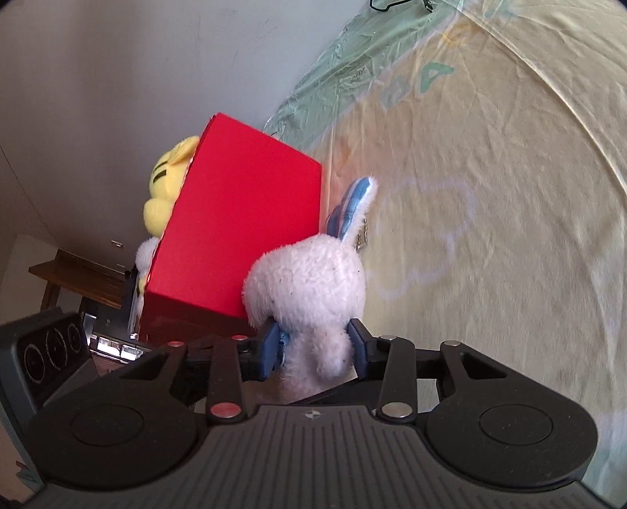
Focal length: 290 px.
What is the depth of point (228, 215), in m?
0.222
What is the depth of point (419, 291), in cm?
14.7
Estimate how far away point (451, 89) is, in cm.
16.6
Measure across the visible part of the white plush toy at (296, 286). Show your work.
True size ~ 6.2 cm
Edge pixels: (244, 281), (364, 294)
Size in pixels = sqrt((364 - 244)**2 + (294 - 281)**2) = 121 px
